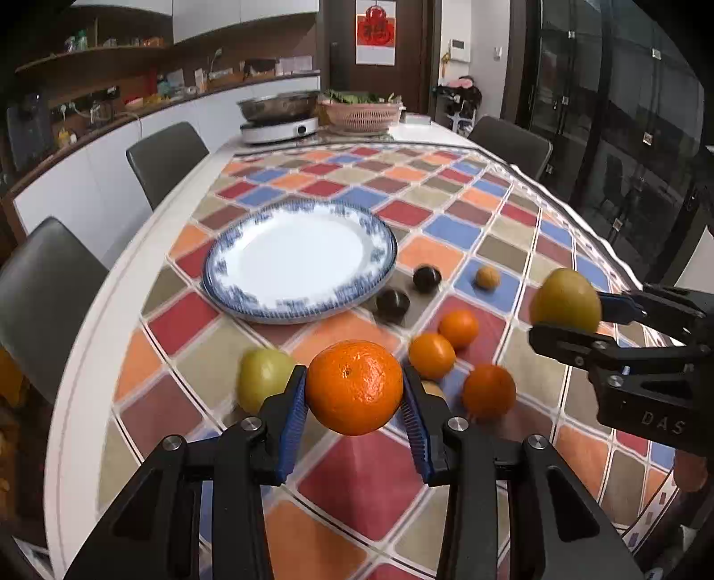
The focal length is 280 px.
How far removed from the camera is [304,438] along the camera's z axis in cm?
17.0

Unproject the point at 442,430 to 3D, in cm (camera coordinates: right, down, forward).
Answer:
(2.7, 3.9, 7.4)

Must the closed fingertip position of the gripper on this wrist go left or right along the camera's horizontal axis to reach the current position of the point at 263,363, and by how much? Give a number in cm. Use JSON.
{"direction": "left", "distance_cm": 5.5}

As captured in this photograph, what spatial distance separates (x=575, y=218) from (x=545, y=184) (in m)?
1.385

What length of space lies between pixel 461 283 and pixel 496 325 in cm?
6.1

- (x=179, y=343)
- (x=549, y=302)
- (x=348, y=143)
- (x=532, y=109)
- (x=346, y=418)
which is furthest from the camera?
(x=532, y=109)

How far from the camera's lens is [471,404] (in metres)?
0.165

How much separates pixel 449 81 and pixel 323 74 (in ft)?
3.403

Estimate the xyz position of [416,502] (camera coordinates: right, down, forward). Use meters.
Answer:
(0.040, 0.127, 0.138)

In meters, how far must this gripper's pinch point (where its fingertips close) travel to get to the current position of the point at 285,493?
0.098

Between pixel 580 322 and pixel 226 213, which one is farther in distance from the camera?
pixel 226 213

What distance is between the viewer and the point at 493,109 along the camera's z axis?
1461 mm

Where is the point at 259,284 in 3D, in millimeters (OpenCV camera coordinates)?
(-96, -19, 268)

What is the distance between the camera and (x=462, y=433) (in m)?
0.069

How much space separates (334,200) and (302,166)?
19.7 cm

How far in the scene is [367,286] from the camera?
0.251 m

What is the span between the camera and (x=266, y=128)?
630 millimetres

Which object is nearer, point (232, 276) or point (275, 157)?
point (232, 276)

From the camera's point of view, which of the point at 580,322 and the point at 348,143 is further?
the point at 348,143

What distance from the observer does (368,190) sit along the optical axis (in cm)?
42.8

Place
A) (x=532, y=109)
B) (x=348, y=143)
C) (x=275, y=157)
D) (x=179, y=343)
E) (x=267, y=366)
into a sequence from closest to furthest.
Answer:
(x=267, y=366) → (x=179, y=343) → (x=275, y=157) → (x=348, y=143) → (x=532, y=109)

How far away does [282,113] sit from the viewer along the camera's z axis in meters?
0.628

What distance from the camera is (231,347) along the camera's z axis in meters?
0.220

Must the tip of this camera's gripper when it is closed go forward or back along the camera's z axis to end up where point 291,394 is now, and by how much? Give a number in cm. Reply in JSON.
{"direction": "back", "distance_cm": 3.9}

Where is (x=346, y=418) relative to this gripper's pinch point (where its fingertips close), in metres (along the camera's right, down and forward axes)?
(-0.002, 0.007, -0.037)

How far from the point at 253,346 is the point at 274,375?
7.3cm

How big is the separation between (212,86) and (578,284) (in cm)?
223.2
